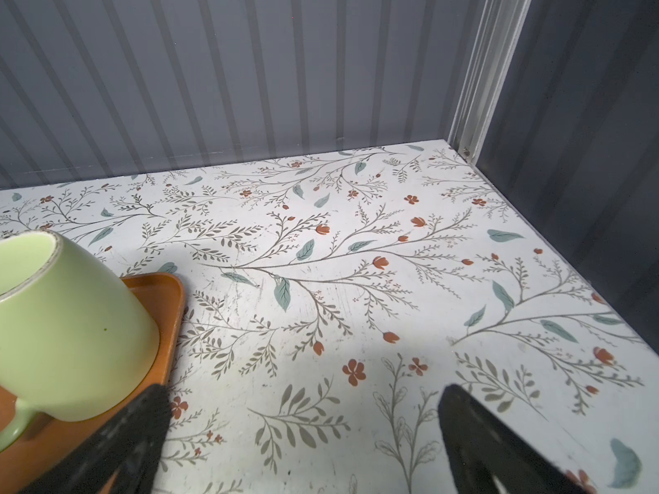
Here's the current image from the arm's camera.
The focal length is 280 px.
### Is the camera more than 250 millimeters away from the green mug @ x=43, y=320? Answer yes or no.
no

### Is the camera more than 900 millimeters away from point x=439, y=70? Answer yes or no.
no

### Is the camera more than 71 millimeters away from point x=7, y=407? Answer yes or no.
yes

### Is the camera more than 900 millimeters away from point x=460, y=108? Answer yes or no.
no

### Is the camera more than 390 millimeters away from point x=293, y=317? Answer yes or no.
no

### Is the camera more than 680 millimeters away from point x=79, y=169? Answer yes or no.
no

